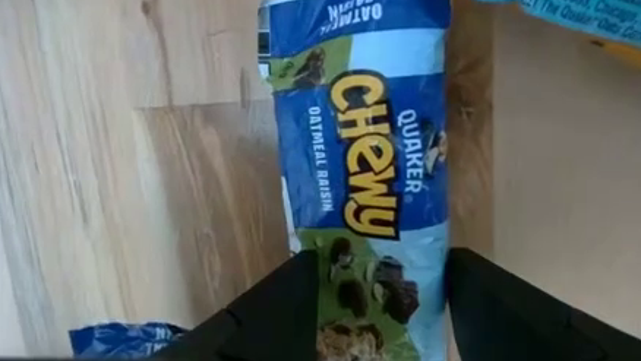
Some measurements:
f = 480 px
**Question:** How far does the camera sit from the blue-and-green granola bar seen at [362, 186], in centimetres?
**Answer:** around 9.4 centimetres

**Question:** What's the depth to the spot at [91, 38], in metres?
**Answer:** around 0.117 metres

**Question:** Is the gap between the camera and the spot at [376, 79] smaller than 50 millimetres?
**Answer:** no

